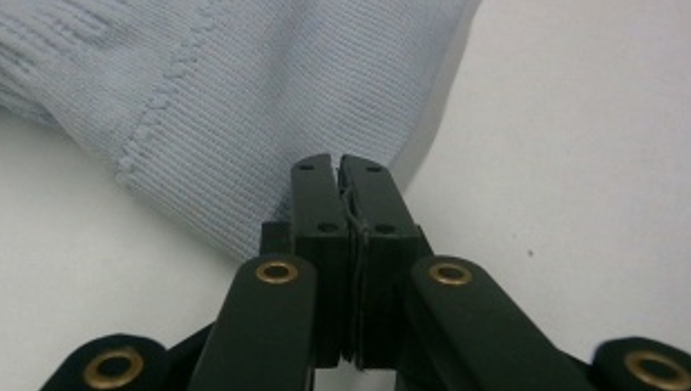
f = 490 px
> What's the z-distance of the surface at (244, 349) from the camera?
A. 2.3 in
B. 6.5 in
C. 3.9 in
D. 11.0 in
A
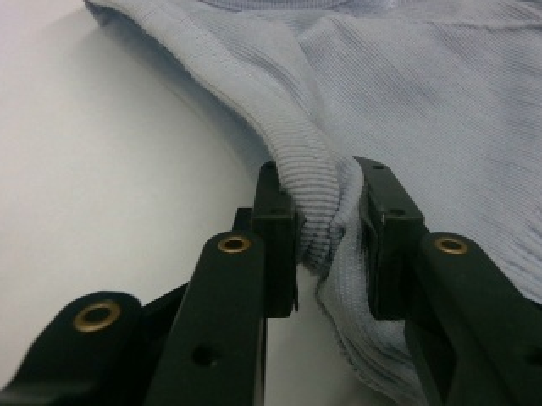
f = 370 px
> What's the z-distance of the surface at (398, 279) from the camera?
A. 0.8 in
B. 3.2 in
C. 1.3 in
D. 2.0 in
B
